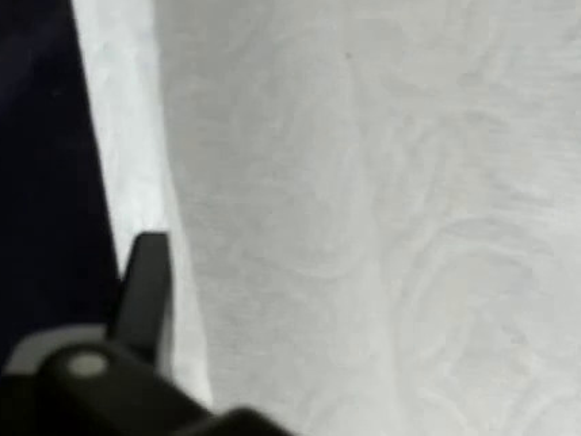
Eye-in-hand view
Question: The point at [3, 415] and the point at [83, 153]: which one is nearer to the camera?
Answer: That would be the point at [3, 415].

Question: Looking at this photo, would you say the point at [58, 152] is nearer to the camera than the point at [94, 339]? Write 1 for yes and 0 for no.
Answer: 0

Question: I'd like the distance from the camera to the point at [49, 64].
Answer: Somewhere near 30.0 centimetres.

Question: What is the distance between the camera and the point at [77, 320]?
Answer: 34.2 centimetres, roughly.

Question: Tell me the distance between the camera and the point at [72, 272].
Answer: I'd estimate 33.3 centimetres.

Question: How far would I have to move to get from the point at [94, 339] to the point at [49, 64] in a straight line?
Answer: The distance is about 19.8 centimetres.

